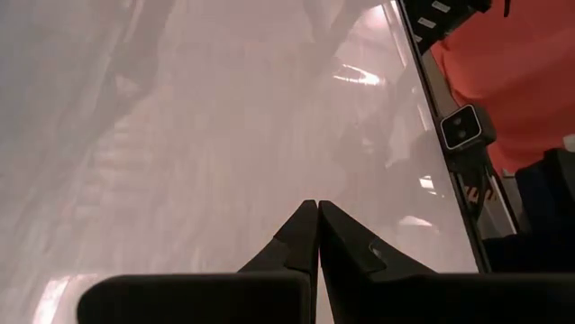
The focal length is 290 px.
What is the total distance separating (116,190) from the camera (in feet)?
0.65

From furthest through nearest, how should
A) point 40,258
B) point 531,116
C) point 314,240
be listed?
point 531,116, point 40,258, point 314,240

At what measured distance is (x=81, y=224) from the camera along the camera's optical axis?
0.594 feet

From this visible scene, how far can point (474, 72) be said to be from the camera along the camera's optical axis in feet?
7.76

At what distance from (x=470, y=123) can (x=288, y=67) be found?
0.22 m

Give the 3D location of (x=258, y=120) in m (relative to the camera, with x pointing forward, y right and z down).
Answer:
(0.275, -0.027, -0.039)

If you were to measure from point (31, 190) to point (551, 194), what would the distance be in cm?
131.5

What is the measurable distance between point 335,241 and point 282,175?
0.589 feet

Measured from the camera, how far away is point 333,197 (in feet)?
0.87

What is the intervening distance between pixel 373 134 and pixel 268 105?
0.12m

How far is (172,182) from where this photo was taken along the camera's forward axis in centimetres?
21.6

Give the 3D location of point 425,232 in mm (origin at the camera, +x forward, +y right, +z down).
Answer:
(282, 135, 69)

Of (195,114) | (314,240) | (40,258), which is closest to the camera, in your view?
(314,240)

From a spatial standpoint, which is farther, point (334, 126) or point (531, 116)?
point (531, 116)

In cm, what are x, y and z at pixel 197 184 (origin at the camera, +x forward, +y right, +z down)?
(22.2, -6.8, 1.7)

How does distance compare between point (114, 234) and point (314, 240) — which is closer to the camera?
point (314, 240)

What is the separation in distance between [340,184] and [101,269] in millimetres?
195

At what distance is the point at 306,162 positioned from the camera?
272 mm

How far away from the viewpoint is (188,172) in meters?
0.22

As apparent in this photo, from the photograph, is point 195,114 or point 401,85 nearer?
point 195,114

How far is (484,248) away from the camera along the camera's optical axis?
0.30 m

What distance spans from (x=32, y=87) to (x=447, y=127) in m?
0.41

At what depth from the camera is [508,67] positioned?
7.004 feet
